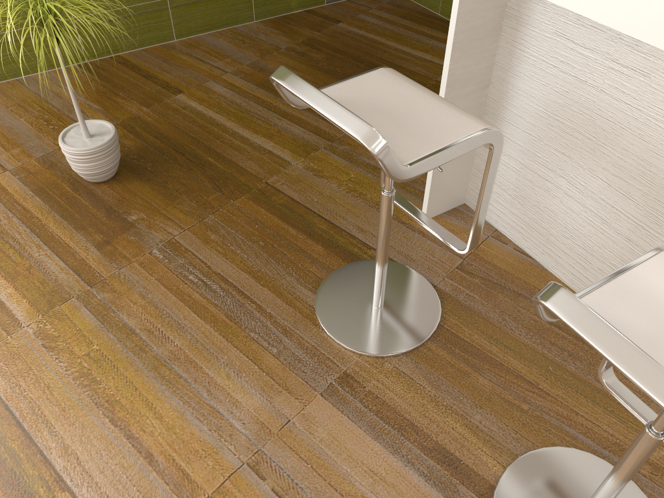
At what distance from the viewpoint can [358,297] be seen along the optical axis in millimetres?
1941

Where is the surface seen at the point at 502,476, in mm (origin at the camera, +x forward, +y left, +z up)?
(1498, -445, -592)

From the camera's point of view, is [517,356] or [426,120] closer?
[426,120]

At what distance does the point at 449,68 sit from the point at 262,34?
1.98 m

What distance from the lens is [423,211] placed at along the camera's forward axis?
2.23 meters

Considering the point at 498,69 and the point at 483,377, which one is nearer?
the point at 483,377

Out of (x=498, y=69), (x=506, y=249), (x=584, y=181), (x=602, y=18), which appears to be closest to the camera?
(x=602, y=18)

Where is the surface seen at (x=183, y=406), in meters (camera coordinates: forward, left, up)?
(1.65, 0.43, -0.45)

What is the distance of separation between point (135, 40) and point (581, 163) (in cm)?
259

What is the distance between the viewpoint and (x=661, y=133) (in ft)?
4.93

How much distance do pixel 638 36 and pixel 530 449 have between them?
3.49 feet

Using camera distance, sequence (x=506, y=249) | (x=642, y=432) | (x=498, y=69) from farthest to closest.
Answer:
(x=506, y=249) → (x=498, y=69) → (x=642, y=432)

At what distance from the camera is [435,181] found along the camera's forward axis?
2.13 metres

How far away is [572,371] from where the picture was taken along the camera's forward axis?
5.73 ft

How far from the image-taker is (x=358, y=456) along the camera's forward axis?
1547 millimetres

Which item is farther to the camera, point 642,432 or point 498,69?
point 498,69

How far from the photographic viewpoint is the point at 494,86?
195 centimetres

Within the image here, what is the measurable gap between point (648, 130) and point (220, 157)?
168cm

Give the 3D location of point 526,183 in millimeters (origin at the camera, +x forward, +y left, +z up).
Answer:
(1990, -672, 226)

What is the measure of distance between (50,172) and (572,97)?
207 cm

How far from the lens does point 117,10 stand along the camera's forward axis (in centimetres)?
313

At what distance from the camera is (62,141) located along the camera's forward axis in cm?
227

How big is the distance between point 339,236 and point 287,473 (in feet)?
3.06
